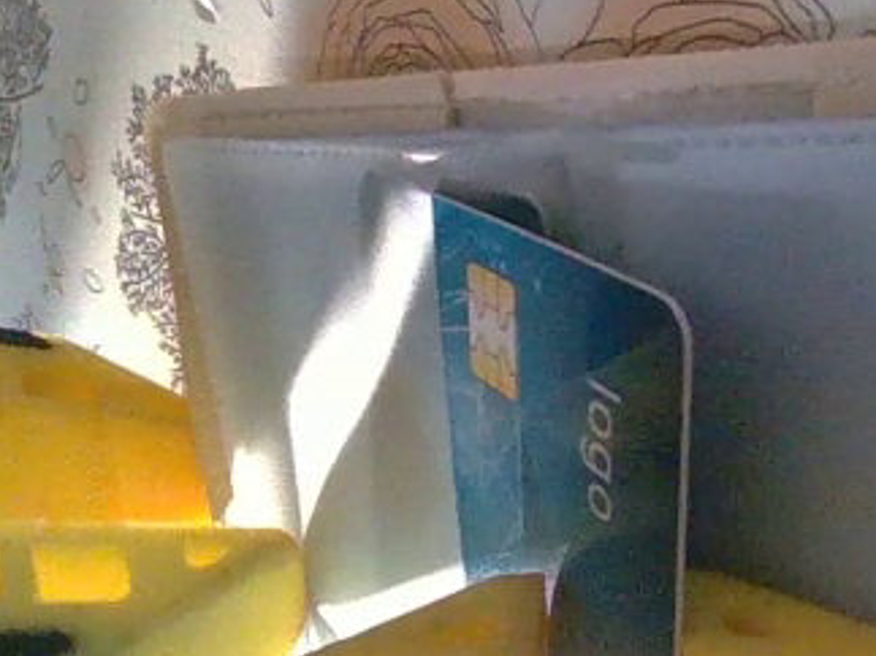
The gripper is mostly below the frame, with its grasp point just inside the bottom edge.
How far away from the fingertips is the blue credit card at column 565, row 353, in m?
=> around 0.027 meters
